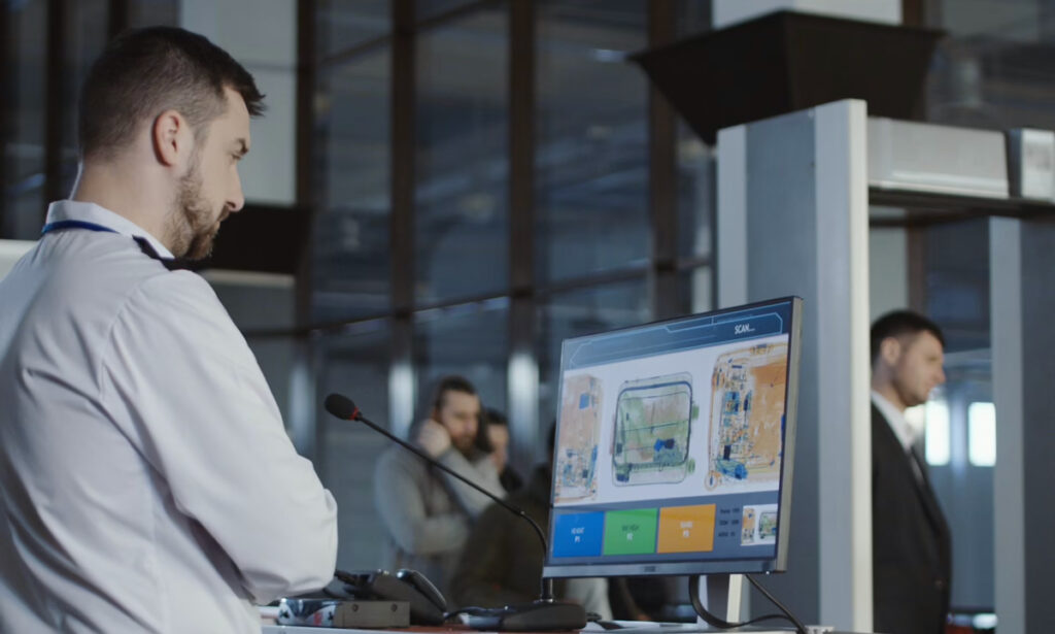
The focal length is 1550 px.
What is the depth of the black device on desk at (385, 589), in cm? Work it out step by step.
Edges: (335, 571), (446, 620)
Real size ≈ 18.6 cm
Apparent size = √((446 - 335)² + (620 - 571)²) = 121 px
Distance = focal length × real size / apparent size = 1550 × 18.6 / 121 = 238.3 cm
